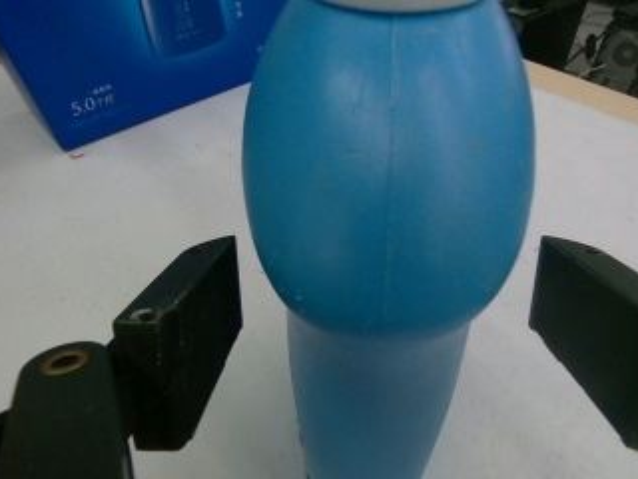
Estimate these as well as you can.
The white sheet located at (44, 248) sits 27.7 cm from the camera.
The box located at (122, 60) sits 33.9 cm from the camera.
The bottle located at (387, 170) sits 5.4 cm from the camera.
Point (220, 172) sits 32.2 cm from the camera.
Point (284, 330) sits 22.5 cm from the camera.
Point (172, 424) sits 7.1 cm from the camera.
